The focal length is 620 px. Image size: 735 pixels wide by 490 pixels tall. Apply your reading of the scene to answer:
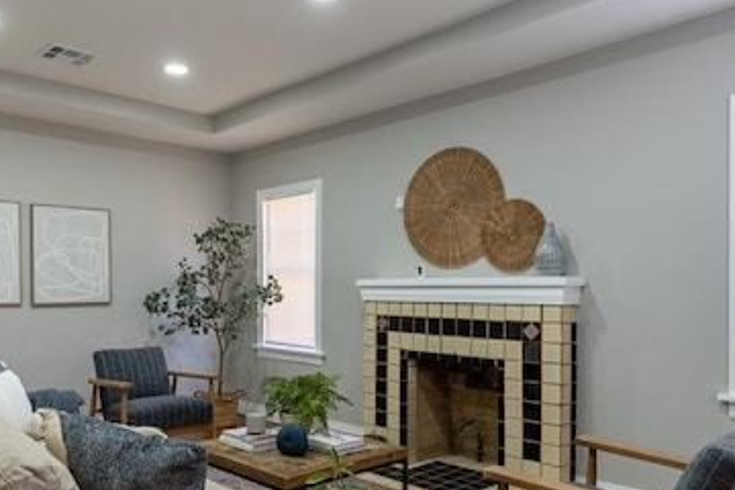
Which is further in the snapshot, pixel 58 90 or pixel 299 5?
pixel 58 90

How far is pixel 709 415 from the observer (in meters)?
3.30

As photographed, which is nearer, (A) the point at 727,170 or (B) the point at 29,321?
(A) the point at 727,170

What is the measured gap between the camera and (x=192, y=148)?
19.5ft

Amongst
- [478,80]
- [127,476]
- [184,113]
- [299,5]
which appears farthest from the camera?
[184,113]

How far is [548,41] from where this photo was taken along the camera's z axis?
12.1 feet

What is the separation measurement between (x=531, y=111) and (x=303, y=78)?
64.5 inches

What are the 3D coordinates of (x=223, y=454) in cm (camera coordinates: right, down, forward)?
(-70, 102, 290)

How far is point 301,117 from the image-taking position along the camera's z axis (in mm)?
5037

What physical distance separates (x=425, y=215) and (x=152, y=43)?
217cm

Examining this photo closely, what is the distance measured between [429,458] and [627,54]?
2884 millimetres

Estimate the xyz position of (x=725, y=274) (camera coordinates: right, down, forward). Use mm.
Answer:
(1781, 163, 3291)

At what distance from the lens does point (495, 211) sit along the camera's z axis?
422 cm

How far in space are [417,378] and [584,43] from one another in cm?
237

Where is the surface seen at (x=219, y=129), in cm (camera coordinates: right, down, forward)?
(-131, -99, 544)

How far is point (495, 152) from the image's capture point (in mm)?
4270

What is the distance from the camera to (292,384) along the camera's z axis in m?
2.91

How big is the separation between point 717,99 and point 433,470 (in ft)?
8.98

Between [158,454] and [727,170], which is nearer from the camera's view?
[158,454]

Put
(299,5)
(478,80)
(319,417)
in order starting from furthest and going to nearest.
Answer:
(478,80) > (299,5) > (319,417)

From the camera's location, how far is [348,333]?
512cm

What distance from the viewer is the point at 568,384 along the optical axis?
146 inches

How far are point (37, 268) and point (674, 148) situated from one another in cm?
451
